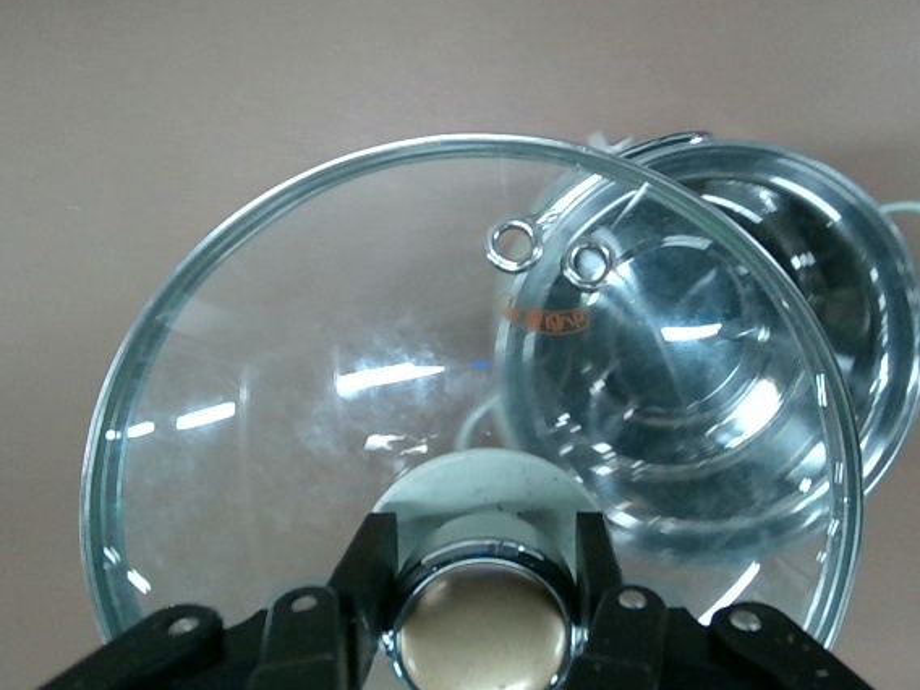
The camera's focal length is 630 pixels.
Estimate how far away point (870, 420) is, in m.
0.378
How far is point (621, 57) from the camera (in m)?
0.448
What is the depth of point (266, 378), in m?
0.215
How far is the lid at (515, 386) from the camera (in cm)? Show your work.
Actual size ~ 22.6 cm
Edge pixels: (105, 384), (842, 389)
Apparent size = sqrt((842 - 105)**2 + (389 - 384)**2) = 737 px
Distance = focal length * actual size / apparent size = 630 * 22.6 / 737 = 19.3 cm
